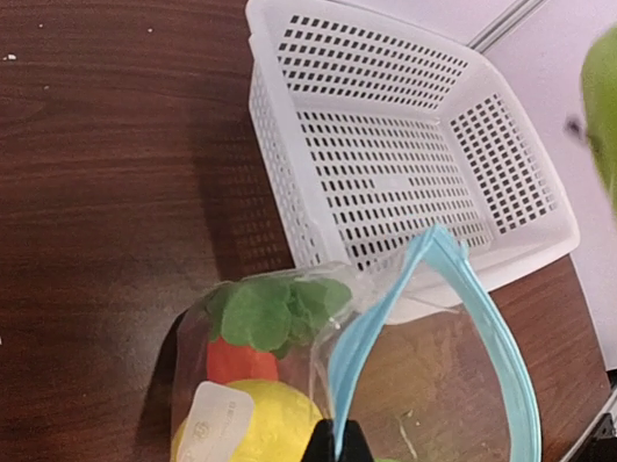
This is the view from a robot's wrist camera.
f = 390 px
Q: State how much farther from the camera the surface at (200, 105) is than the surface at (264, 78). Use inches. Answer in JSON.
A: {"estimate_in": 4.0}
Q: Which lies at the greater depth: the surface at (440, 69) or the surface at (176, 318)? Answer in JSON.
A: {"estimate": "surface at (440, 69)"}
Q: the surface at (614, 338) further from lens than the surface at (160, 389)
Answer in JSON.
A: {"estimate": true}
